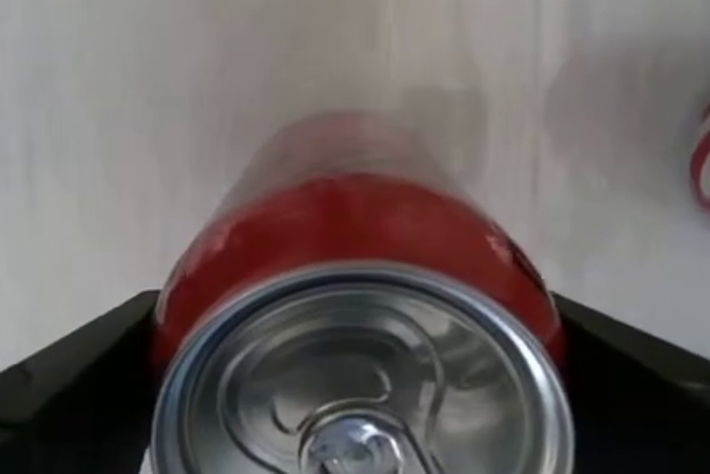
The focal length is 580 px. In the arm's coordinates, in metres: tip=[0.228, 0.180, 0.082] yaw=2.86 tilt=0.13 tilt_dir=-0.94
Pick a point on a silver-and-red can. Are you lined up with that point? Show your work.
Silver-and-red can: at (364, 423)
Going straight down, the gripper lands at: (353, 324)
Offset right in the picture: about 0.001 m
Offset up in the picture: about 0.002 m
Picture right, in the arm's axes = (cos(yaw), sin(yaw)) = (cos(2.86), sin(2.86)) = (-0.961, 0.278)
Picture up, in the arm's axes = (-sin(yaw), cos(yaw)) = (-0.278, -0.961)
Move = offset right * picture right + offset up * picture up = 0.001 * (-0.961, 0.278) + 0.002 * (-0.278, -0.961) = (-0.002, -0.002) m
Target = tip + move = (0.228, 0.180) + (-0.002, -0.002) = (0.226, 0.178) m
Distance to move = sqrt((-0.002)^2 + (-0.002)^2) = 0.003 m
Lined up (within 0.02 m)? 0.003 < 0.02, so yes
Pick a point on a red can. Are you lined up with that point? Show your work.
Red can: at (345, 196)
Going straight down, the gripper lands at: (353, 324)
Offset right in the picture: about -0.002 m
Offset up in the picture: about 0.030 m
Picture right, in the arm's axes = (cos(yaw), sin(yaw)) = (cos(2.86), sin(2.86)) = (-0.961, 0.278)
Picture up, in the arm's axes = (-sin(yaw), cos(yaw)) = (-0.278, -0.961)
Move = offset right * picture right + offset up * picture up = -0.002 * (-0.961, 0.278) + 0.030 * (-0.278, -0.961) = (-0.006, -0.029) m
Target = tip + move = (0.228, 0.180) + (-0.006, -0.029) = (0.222, 0.151) m
Distance to move = sqrt((-0.006)^2 + (-0.029)^2) = 0.030 m
Lined up (within 0.02 m)? 0.030 >= 0.02, so no
